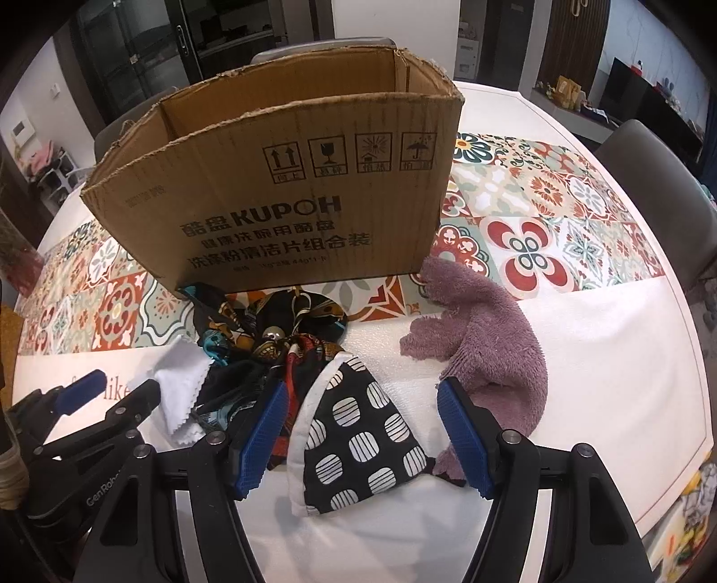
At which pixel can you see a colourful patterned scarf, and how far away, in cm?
[287, 332], 19.0 cm

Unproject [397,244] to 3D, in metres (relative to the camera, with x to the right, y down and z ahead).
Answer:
(0.024, -0.045, 0.189)

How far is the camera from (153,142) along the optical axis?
0.164m

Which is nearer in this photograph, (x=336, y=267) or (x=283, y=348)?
(x=283, y=348)

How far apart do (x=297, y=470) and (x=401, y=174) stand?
0.544 feet

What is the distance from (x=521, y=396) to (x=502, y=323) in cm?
4.5

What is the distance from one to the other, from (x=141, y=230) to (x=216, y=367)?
0.107m

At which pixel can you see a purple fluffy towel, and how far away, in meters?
(484, 341), 0.143 meters

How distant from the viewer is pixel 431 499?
6.03 inches

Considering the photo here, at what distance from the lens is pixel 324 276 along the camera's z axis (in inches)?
8.73

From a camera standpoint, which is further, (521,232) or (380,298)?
(521,232)

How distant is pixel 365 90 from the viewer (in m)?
0.196

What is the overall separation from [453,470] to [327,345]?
0.116m

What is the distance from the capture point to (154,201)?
0.389 ft

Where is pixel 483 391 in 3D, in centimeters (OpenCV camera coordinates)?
(7.7, 5.2, 15.8)

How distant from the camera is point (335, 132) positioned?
0.347ft

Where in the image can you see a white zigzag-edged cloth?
(186, 381)

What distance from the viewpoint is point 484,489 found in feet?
0.210

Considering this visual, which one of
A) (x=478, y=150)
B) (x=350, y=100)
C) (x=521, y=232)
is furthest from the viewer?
(x=478, y=150)

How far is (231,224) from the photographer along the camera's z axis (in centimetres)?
15.1
